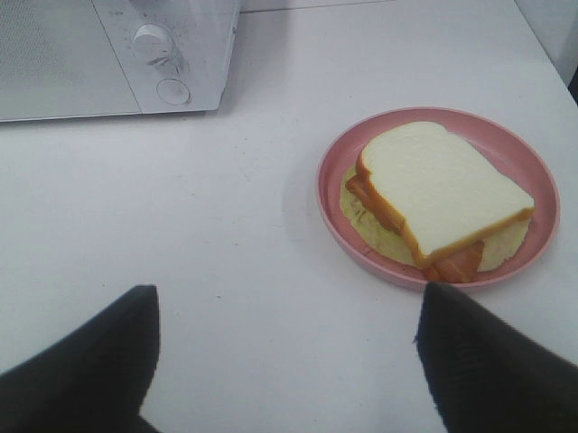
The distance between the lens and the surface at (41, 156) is 53.0 cm.
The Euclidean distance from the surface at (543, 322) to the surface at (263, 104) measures 36.9 cm.
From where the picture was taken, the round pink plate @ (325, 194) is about 42.3 cm away.
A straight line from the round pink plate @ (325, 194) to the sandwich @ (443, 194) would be 10.6 cm long.
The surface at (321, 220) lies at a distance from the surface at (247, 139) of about 14.4 cm.
